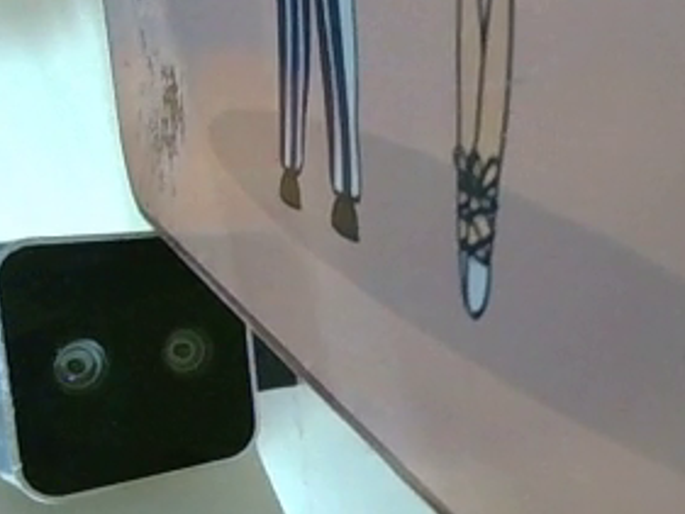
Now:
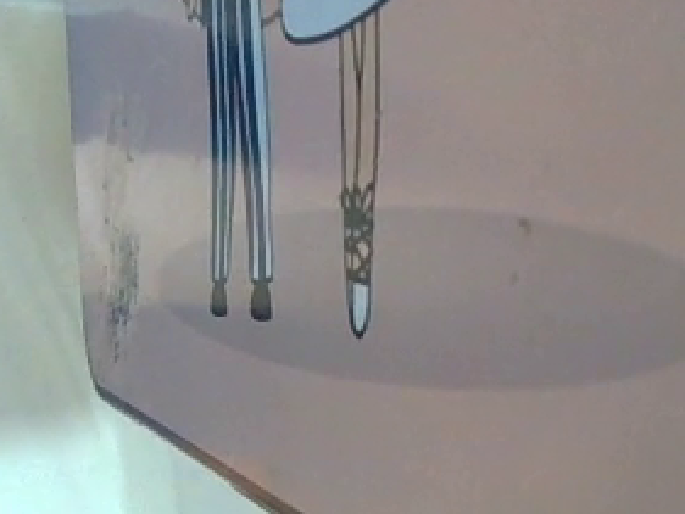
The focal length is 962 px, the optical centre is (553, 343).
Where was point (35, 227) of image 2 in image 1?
out of view
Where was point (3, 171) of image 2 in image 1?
out of view
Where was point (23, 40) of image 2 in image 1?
out of view
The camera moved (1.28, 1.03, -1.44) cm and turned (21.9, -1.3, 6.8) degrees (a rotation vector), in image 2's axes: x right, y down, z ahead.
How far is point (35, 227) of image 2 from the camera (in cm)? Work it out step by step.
In image 1: out of view, so can't triangulate
Depth ≈ 63.8 cm
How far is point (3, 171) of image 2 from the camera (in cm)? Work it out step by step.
In image 1: out of view, so can't triangulate
Depth ≈ 63.5 cm
